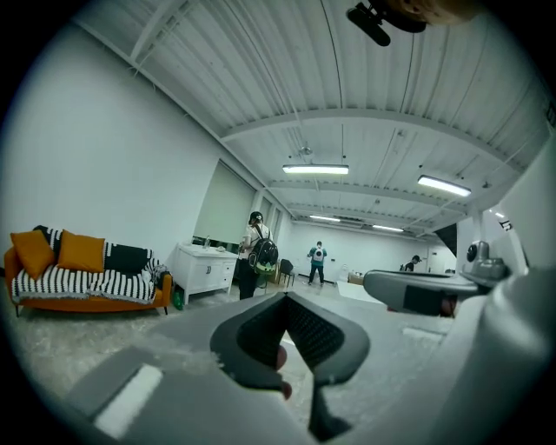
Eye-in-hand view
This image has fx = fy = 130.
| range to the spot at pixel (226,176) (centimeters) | 255 |
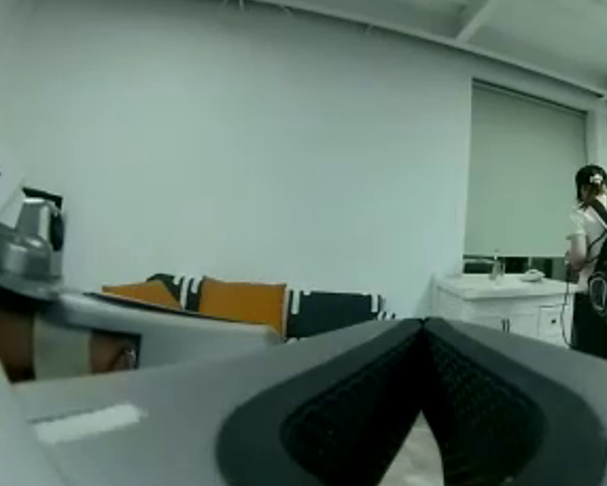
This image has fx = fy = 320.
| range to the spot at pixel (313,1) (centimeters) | 193 |
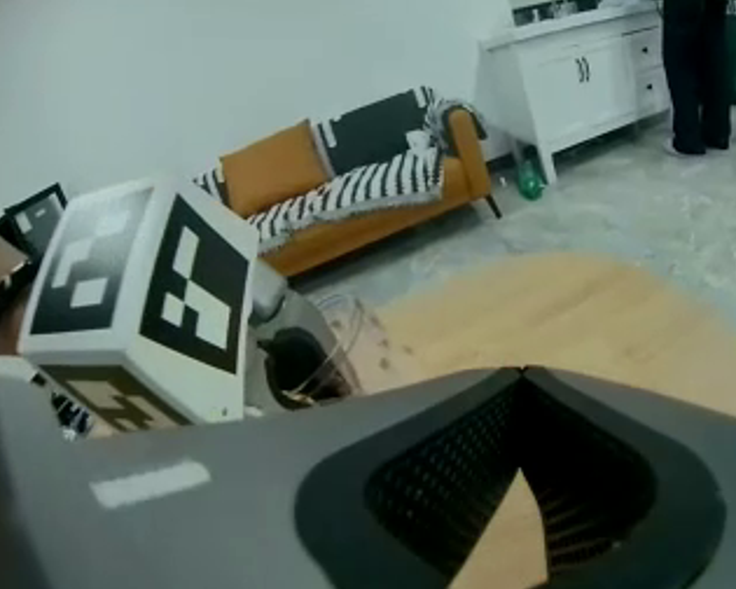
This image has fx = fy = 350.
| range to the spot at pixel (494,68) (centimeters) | 152 |
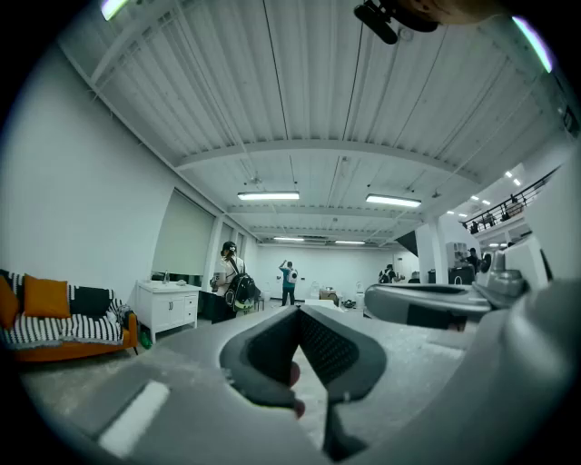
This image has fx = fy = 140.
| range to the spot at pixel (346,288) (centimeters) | 492 |
